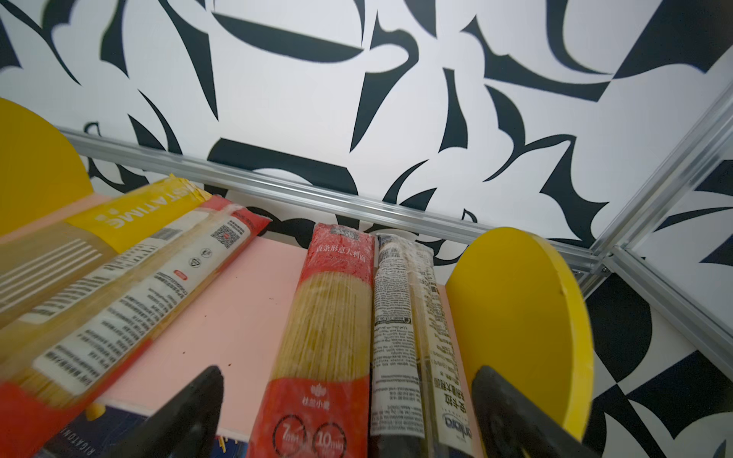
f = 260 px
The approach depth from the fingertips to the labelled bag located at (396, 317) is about 5 inches.
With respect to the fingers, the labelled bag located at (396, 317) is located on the right.
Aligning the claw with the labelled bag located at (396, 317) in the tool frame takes 2 inches right and 4 inches down.
